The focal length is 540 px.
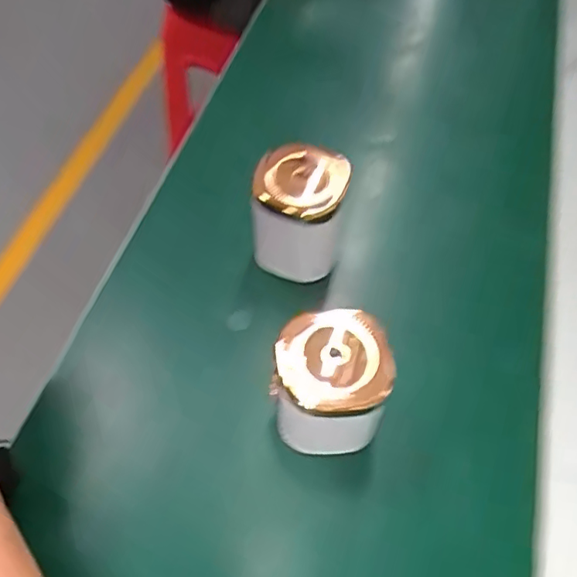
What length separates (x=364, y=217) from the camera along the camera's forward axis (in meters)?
0.389

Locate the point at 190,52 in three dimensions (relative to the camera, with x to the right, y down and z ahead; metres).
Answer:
(-0.175, -0.423, 0.970)

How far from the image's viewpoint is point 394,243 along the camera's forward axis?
393mm

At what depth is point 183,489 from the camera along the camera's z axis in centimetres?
41.0

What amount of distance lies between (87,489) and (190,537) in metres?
0.089

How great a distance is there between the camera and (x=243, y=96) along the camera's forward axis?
68.1 centimetres

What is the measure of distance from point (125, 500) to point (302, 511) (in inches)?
5.48

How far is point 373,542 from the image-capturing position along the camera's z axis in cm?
37.5

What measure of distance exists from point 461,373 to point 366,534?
130 millimetres

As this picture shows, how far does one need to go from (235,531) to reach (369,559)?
0.328ft

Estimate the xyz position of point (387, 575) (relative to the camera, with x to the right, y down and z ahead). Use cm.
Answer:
(6.8, 19.8, 37.5)

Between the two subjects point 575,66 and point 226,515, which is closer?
point 226,515

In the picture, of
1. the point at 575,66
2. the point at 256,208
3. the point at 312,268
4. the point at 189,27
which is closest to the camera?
the point at 256,208

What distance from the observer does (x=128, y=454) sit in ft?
1.357

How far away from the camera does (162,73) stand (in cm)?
106.7

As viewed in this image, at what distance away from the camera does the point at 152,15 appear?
103.5cm

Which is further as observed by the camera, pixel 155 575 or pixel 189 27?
pixel 189 27

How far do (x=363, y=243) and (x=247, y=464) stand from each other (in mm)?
183

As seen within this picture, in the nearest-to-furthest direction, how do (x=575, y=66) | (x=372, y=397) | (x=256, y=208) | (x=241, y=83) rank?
1. (x=372, y=397)
2. (x=256, y=208)
3. (x=575, y=66)
4. (x=241, y=83)

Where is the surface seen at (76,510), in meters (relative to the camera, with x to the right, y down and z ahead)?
(-0.166, 0.174, 0.425)

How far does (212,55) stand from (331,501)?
30.72 inches

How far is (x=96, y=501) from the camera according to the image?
0.424 meters
